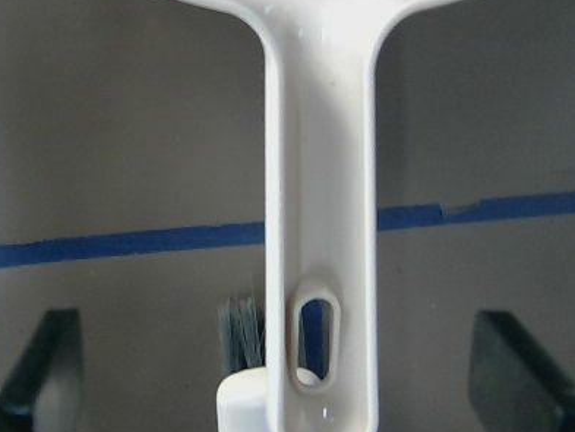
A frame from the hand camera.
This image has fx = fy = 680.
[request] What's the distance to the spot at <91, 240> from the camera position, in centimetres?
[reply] Depth: 25.3 cm.
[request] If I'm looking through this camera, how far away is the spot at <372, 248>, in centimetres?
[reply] About 20.0 cm.
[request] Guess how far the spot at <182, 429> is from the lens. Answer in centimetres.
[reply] It's roughly 28.3 cm from the lens.
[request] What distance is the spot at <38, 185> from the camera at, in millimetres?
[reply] 244 mm or so.
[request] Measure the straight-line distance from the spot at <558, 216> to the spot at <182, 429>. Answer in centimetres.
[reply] They're about 17.5 cm apart.
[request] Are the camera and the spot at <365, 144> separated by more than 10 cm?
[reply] yes
